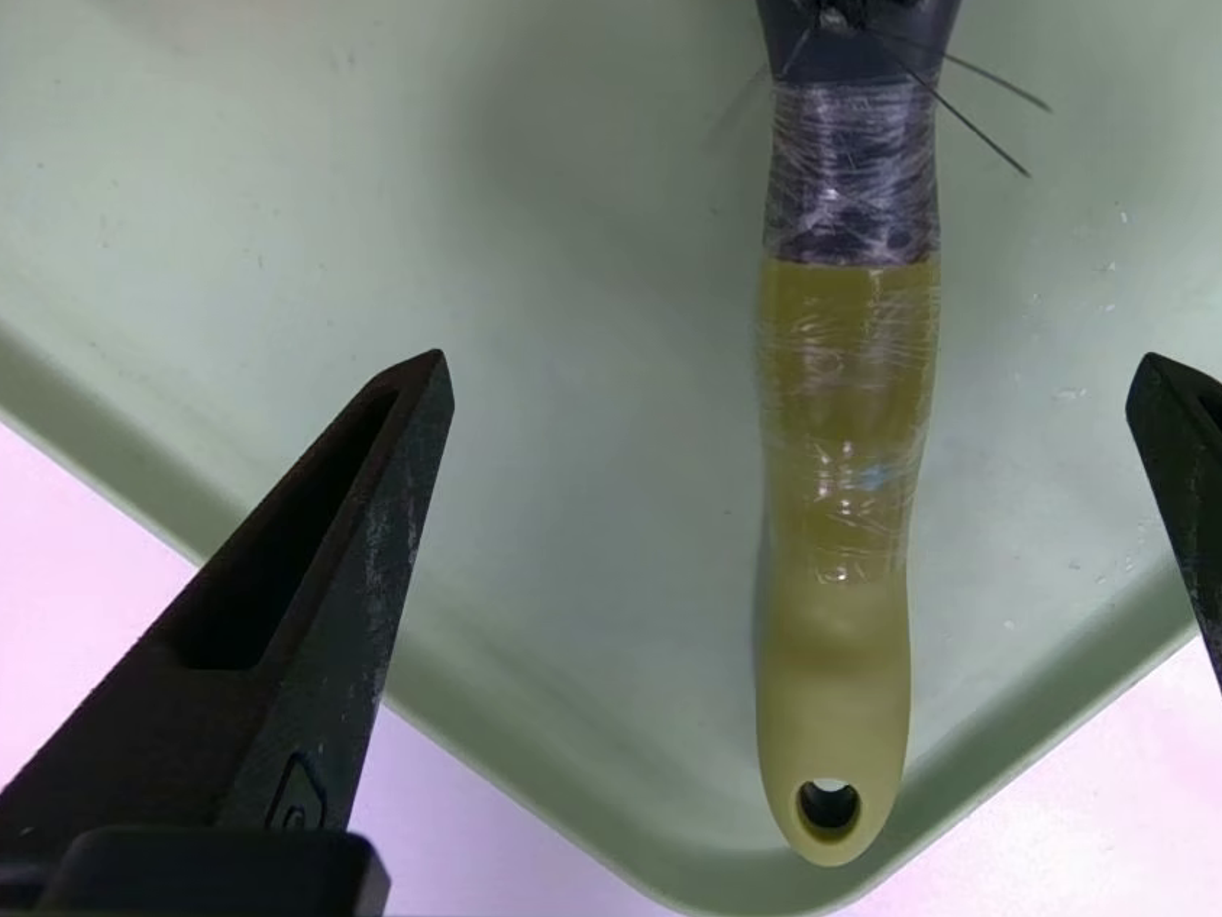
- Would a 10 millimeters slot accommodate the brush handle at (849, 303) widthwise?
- no
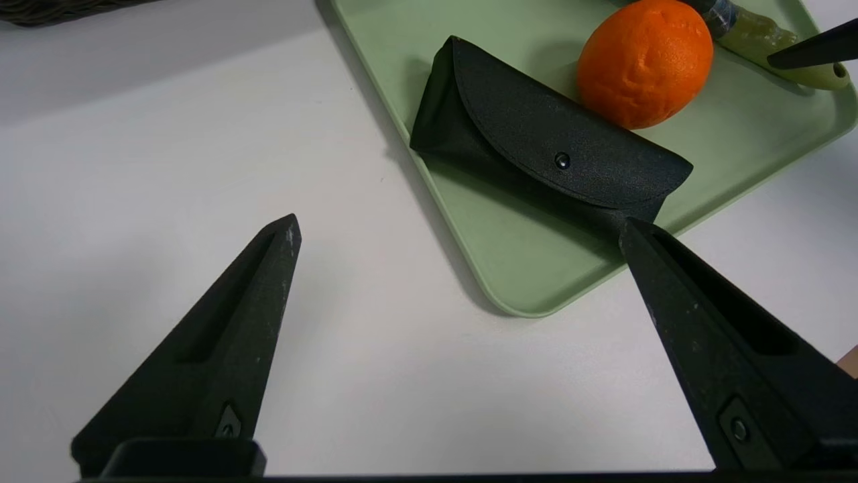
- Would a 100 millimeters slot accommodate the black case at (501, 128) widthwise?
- yes
